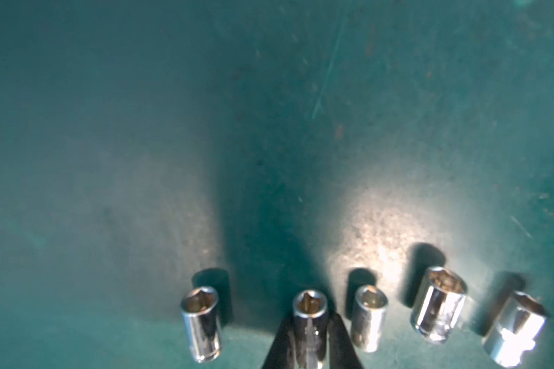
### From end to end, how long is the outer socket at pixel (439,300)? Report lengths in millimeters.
24 mm

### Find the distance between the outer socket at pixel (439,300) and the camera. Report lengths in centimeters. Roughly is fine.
8 cm

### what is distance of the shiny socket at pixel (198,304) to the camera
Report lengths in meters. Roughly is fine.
0.08 m

